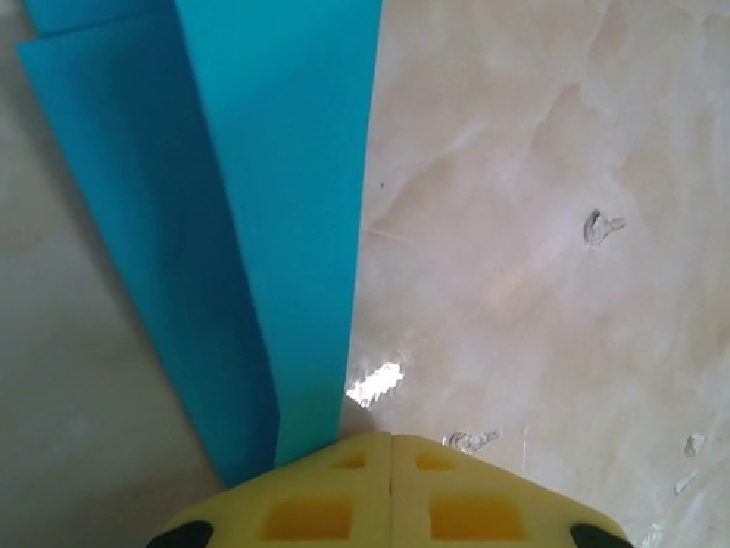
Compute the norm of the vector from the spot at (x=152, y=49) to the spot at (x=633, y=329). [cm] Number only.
11.3
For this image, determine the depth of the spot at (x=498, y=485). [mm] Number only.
73
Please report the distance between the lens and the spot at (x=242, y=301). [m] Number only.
0.079
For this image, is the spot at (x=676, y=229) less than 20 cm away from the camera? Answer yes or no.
yes
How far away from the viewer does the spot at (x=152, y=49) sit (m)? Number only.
0.069
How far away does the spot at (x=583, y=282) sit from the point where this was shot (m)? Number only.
0.119
